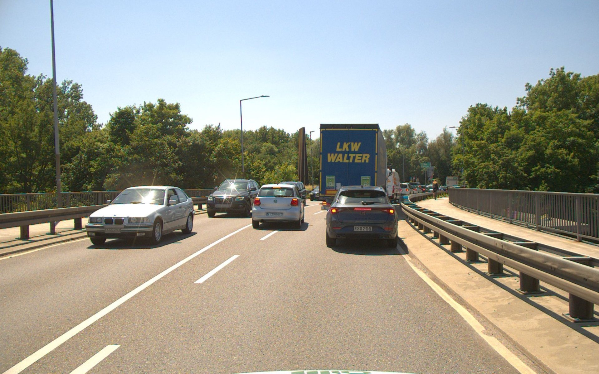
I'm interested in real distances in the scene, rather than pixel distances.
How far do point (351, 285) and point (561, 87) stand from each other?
7316 centimetres

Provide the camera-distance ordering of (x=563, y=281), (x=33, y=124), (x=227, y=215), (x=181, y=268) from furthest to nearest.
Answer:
(x=33, y=124) > (x=227, y=215) > (x=181, y=268) > (x=563, y=281)

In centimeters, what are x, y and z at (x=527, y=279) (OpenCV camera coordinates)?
(289, 118, 652)

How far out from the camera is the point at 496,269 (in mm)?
7823

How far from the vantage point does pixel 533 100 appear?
244 ft

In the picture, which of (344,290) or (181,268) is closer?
(344,290)

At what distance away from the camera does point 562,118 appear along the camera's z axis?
5917 centimetres

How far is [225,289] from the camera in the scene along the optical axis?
7.20 metres

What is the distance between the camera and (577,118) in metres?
69.2

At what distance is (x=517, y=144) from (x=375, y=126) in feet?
132

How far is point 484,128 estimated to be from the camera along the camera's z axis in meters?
60.7

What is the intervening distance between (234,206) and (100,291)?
1550cm

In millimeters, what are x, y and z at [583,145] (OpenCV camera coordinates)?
(30872, -4110, 55801)

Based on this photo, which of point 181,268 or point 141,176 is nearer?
point 181,268

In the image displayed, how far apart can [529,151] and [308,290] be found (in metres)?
51.2

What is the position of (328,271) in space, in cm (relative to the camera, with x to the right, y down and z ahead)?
(41, 143, 865)

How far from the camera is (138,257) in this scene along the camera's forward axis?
396 inches

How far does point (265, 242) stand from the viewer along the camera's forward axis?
42.2 feet

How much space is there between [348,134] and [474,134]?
45282 mm

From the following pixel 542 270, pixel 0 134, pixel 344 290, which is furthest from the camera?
pixel 0 134

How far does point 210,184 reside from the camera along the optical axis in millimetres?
42991

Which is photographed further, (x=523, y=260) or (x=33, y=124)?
(x=33, y=124)

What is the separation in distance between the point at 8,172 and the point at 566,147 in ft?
193
